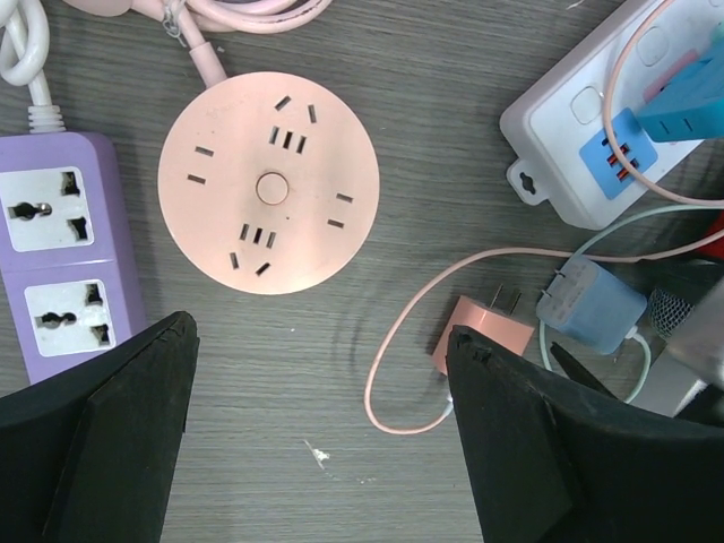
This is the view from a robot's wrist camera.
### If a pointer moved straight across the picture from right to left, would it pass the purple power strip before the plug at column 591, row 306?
no

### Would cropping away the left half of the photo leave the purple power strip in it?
no

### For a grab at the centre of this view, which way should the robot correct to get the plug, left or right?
right

